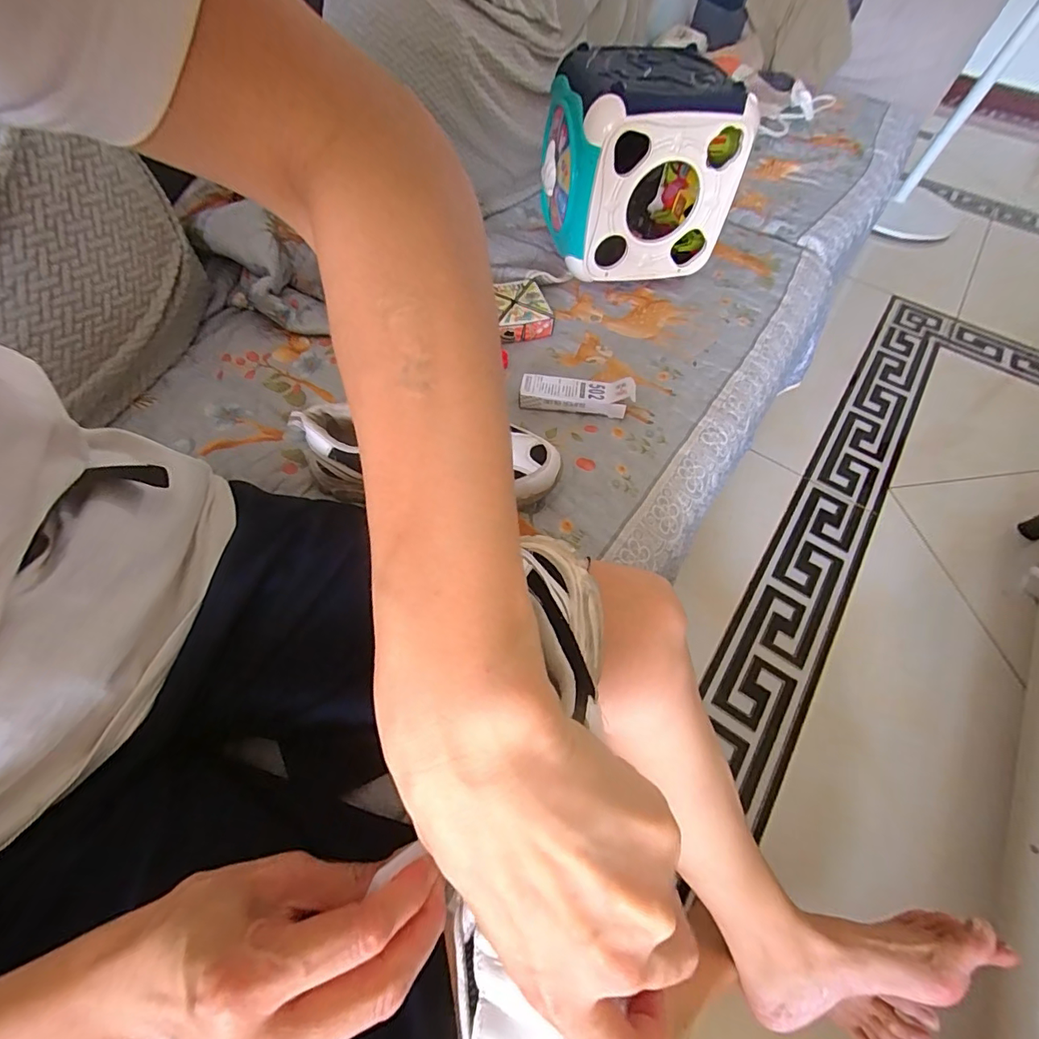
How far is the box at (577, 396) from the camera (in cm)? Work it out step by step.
Opposite edges: (519, 394), (635, 399)
True span ≈ 13.2 cm
Span in pixels = √((635 - 519)² + (399 - 394)²) = 116 px
Focal length ≈ 480 px
Depth = focal length · true span / span in pixels = 480 · 13.2 / 116 = 54.6 cm
